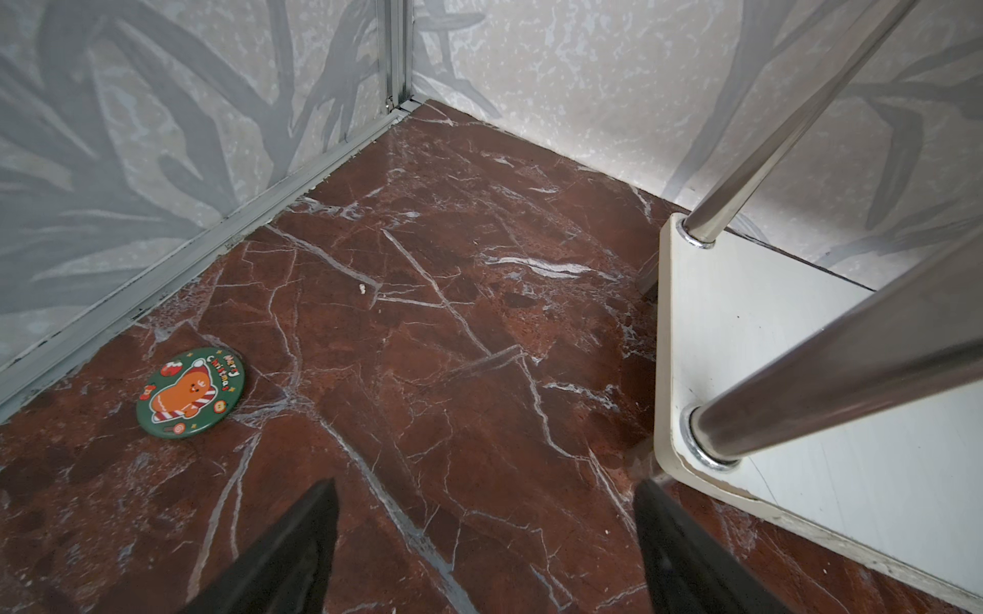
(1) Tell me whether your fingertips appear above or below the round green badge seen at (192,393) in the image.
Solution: below
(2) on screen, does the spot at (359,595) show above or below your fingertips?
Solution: below
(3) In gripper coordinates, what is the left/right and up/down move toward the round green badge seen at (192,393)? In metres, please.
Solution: 0.160 metres left, then 0.036 metres down
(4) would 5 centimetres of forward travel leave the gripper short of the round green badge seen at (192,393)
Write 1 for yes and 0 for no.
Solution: 1
